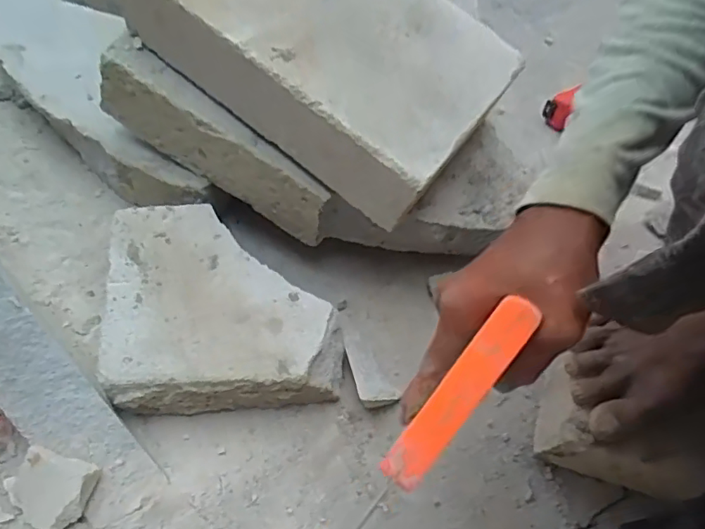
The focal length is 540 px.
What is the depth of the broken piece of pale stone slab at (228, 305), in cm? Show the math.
Endpoints: (97, 348), (343, 348)
Physical span ≈ 25.1 cm
Span in the image = 343 - 97 = 246 px
Distance = focal length × physical span / span in the image = 540 × 25.1 / 246 = 55.1 cm
